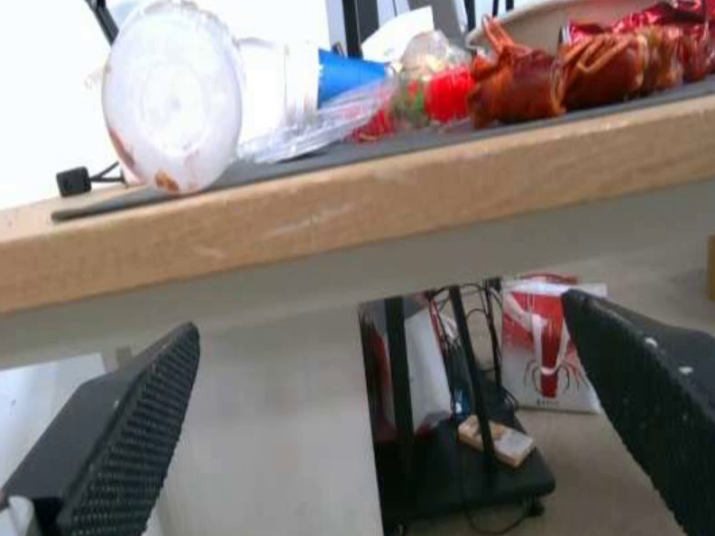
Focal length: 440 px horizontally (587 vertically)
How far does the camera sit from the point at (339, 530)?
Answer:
38.4 in or so.
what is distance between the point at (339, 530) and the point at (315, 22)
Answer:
It's about 31.2 in.
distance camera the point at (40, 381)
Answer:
34.3 in, roughly.
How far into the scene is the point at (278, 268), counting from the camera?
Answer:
It's roughly 7.1 in from the lens.
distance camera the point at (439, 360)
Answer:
The camera is 47.0 in from the point at (439, 360).
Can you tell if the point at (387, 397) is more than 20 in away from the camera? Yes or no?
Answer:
Yes.
